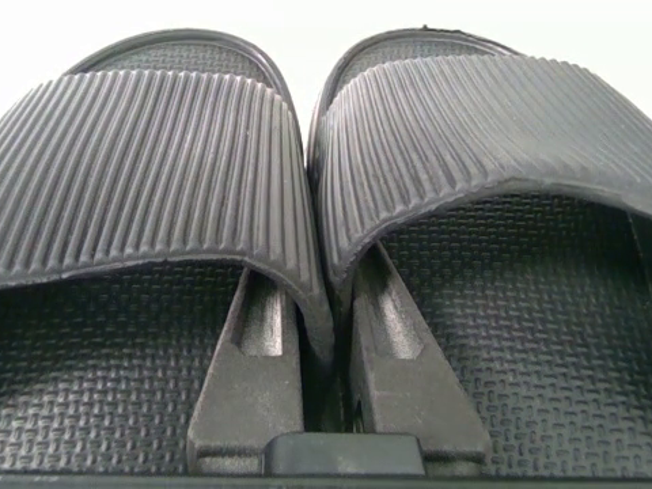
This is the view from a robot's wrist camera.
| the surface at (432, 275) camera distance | 0.10 meters |
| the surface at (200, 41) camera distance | 0.13 meters |
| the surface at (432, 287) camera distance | 0.10 meters |
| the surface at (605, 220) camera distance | 0.12 meters |
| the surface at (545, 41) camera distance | 0.39 meters |
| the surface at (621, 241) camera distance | 0.12 meters |
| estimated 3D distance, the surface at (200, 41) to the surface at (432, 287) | 0.10 meters |
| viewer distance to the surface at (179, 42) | 0.13 meters |
